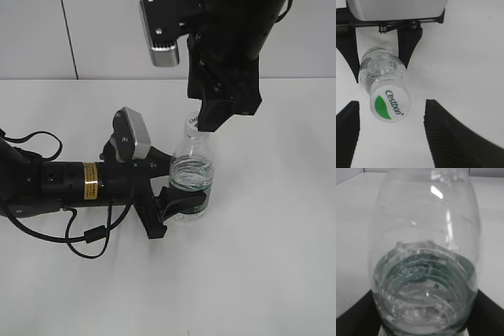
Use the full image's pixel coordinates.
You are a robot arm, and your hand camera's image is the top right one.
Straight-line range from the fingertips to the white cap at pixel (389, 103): 1 cm.
